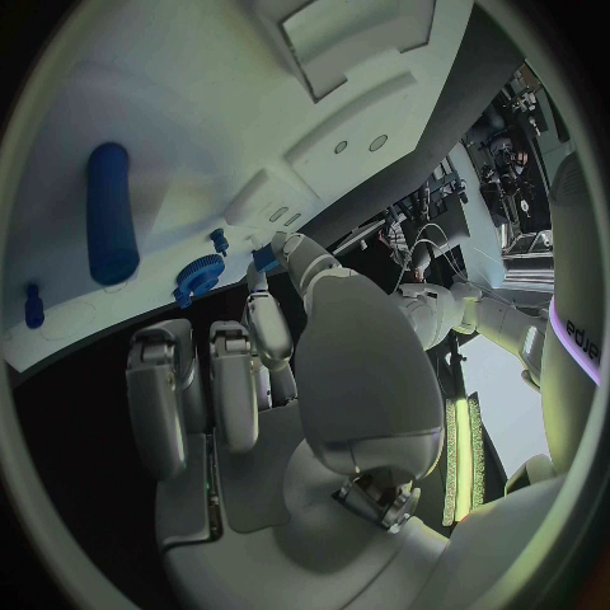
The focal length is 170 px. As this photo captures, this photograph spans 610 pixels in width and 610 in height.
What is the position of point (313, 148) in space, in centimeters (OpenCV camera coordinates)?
(0.9, -9.2, 10.5)

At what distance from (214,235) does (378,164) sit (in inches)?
8.26

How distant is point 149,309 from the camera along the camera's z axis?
0.178 meters

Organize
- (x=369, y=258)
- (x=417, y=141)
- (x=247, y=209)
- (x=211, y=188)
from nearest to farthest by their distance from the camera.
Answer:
(x=211, y=188) → (x=247, y=209) → (x=417, y=141) → (x=369, y=258)

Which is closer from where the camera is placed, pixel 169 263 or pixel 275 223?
pixel 169 263

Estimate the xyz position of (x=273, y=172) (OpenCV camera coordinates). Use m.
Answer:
(-0.021, -0.084, 0.118)

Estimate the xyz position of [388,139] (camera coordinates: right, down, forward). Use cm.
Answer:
(8.8, -13.4, 12.8)

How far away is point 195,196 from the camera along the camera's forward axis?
0.303ft

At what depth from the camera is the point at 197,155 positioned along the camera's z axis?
68mm

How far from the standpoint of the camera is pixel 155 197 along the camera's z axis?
0.069 meters

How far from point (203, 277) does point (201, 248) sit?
3.3 centimetres

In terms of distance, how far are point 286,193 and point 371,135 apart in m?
0.090

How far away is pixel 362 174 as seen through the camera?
19.2 cm

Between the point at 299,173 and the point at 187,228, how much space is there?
0.097m

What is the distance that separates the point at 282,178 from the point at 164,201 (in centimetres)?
9.3

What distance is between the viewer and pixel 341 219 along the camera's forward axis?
15.30 inches

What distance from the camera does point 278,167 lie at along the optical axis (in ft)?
0.385

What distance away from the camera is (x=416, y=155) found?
0.722ft

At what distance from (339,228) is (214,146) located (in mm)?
444

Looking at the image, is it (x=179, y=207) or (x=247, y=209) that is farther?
(x=247, y=209)

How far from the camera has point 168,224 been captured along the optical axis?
95 mm

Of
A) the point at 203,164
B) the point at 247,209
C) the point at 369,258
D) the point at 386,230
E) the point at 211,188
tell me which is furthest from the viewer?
the point at 369,258

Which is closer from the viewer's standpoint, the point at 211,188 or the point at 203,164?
the point at 203,164
